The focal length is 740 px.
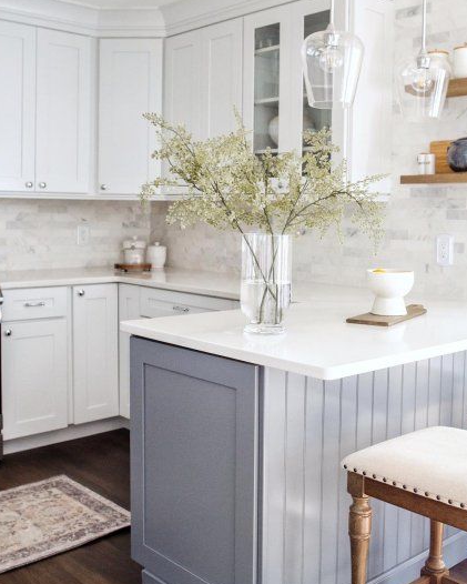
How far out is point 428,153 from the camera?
319 centimetres

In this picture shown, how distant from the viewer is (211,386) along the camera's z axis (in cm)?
207

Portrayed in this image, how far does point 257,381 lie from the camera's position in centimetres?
192

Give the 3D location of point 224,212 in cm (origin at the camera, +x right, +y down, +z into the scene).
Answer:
(-2, -22, 206)

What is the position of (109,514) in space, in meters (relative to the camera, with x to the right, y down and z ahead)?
(-0.50, 0.90, 3.04)

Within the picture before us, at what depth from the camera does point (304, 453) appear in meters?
2.05

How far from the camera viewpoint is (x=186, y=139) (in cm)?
204

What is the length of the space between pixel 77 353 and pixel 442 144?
7.08 ft

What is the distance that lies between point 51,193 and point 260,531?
2.69 metres

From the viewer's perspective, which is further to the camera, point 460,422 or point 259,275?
point 460,422

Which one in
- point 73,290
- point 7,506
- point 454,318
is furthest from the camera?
point 73,290

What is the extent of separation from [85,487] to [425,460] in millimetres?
2011

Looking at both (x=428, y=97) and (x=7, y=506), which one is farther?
(x=7, y=506)

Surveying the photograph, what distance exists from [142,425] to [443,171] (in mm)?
1710

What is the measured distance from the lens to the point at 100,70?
13.9 feet

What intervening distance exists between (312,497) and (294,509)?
76mm

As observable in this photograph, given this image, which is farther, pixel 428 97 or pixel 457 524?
pixel 428 97

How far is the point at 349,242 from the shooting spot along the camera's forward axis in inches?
142

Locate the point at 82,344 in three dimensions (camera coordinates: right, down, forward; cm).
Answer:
(-81, 28, 399)

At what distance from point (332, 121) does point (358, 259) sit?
70 cm

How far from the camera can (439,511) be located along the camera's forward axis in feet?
5.53

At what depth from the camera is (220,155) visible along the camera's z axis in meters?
2.01

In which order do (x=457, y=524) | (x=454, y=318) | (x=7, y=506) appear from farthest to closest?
(x=7, y=506) → (x=454, y=318) → (x=457, y=524)
